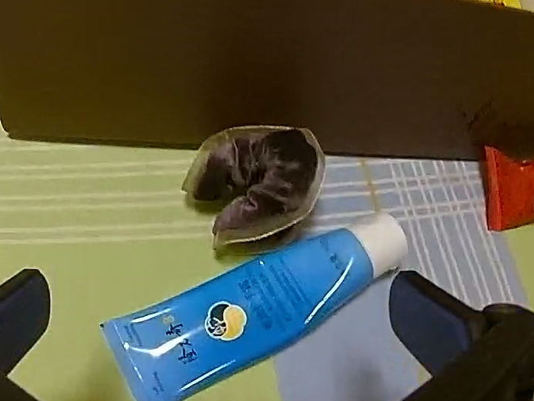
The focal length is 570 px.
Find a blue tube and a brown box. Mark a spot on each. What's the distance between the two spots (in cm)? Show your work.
Blue tube: pixel (252, 323), depth ≈ 23.7 cm
Brown box: pixel (297, 70), depth ≈ 24.5 cm
Offset across the image ≈ 11.1 cm
Depth offset = 24.5 - 23.7 = 0.8 cm
Distance = √(offset across the image² + depth offset²) = √(11.1² + 0.8²) = 11.1 cm
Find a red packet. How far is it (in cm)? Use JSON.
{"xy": [529, 188], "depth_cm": 28.7}
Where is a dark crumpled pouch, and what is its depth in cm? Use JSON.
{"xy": [254, 180], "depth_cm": 25.9}
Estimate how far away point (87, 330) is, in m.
0.235
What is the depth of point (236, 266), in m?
0.263
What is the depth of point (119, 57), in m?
0.235
